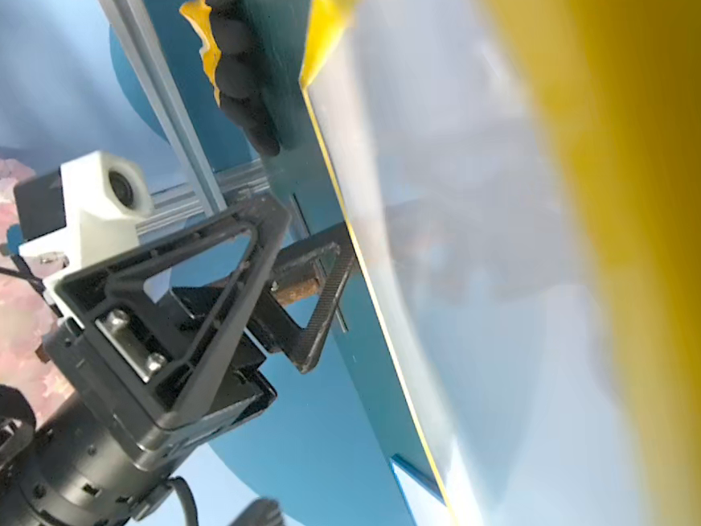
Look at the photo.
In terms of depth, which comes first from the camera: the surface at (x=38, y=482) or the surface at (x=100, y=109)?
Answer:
The surface at (x=38, y=482) is closest.
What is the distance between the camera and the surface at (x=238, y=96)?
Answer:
The camera is 43.8 centimeters from the surface at (x=238, y=96).
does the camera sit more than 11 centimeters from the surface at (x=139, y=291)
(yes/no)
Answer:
yes
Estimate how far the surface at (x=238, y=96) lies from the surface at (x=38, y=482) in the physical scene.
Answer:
Around 26.8 centimeters.
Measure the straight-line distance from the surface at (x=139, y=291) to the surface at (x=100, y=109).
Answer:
approx 51.5 centimeters
